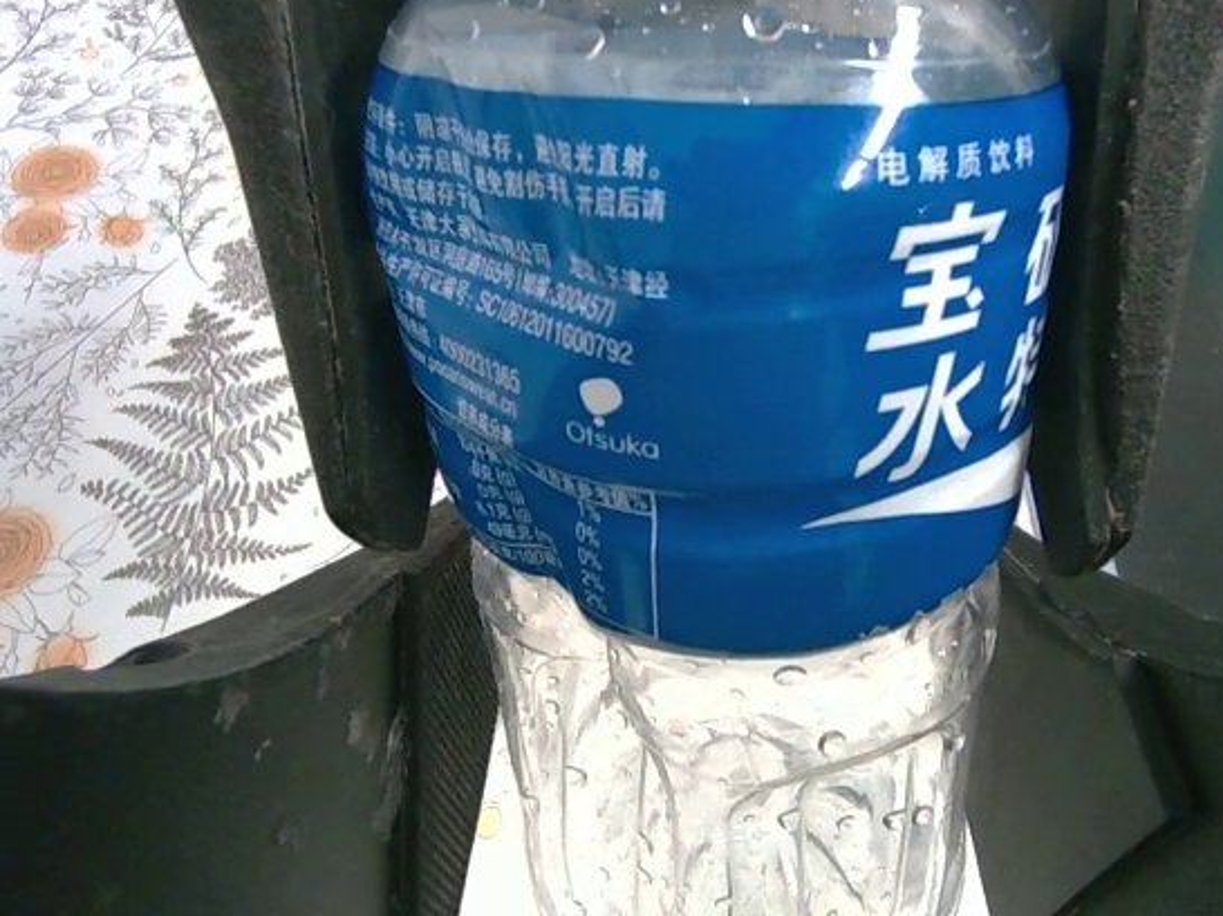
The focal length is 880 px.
From this photo, how wide is the blue label at pixel (724, 343) in m? Number only. -> 0.054
Measure the straight-line distance from the blue-labelled bottle at pixel (720, 137) to the blue label at pixel (724, 343). I need it in m. Number only. -> 0.014
